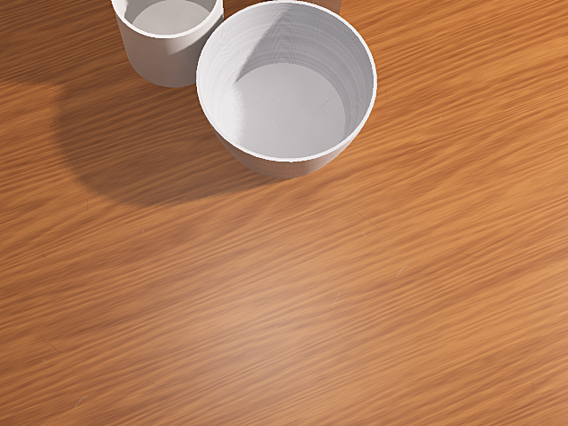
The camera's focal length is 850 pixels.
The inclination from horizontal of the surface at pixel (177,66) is 90°.
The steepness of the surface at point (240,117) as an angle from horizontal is 0°.
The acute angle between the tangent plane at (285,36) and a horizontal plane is 77°.
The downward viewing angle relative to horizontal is 71°.
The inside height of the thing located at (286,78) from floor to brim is 6.4 centimeters.
